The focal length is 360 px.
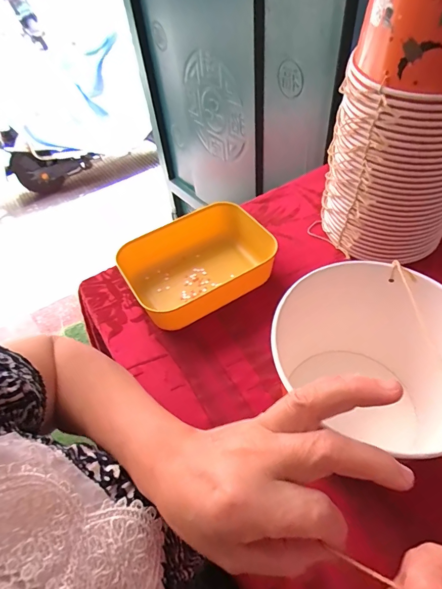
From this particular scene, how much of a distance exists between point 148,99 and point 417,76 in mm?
1076

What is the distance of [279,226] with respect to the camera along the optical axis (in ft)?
1.925

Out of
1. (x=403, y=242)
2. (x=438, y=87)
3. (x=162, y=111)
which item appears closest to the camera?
(x=438, y=87)

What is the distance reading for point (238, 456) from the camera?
0.196m

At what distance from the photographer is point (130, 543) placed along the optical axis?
0.226 m

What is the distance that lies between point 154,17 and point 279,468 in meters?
1.206

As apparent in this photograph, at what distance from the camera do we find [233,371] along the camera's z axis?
416mm

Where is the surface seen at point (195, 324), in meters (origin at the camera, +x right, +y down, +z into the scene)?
(-0.032, 0.038, 0.463)

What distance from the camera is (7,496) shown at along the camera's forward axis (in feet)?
0.618

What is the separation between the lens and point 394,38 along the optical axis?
1.087 ft

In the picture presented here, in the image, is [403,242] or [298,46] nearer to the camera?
[403,242]

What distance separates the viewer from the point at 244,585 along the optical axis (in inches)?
11.85

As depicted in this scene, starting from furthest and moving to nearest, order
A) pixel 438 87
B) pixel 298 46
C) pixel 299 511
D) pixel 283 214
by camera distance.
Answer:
1. pixel 298 46
2. pixel 283 214
3. pixel 438 87
4. pixel 299 511

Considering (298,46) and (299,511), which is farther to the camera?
(298,46)

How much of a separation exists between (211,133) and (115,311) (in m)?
0.718

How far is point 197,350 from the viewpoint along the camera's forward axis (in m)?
0.441

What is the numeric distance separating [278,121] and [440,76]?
1.653 feet

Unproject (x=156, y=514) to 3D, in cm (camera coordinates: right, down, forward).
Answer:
(-4.5, 15.3, 25.2)

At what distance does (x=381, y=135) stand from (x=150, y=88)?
1.003 m

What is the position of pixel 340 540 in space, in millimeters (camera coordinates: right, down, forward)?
(63, 129, 190)

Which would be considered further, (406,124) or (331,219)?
(331,219)

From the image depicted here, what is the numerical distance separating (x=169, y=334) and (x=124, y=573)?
10.68 inches

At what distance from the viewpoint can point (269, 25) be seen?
0.675 m
